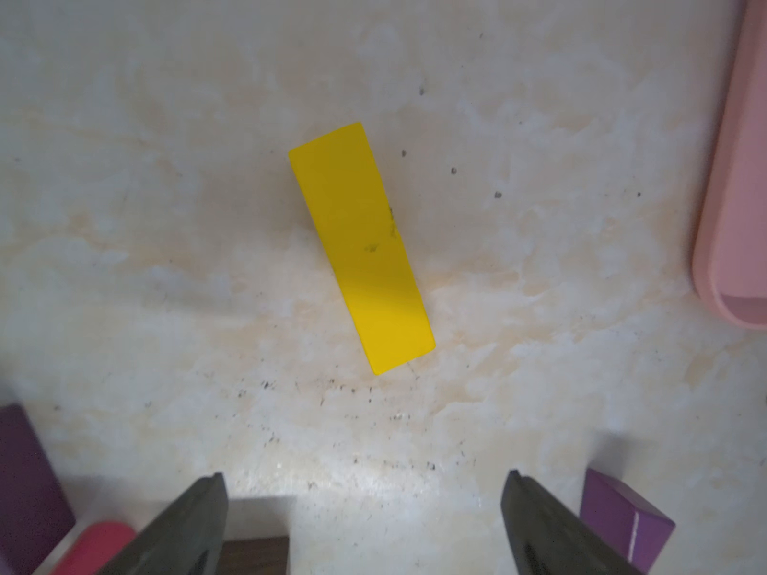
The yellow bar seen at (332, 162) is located 10.1 cm from the end effector's fingertips.
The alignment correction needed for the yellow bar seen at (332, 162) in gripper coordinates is 0.8 cm left and 7.8 cm up.
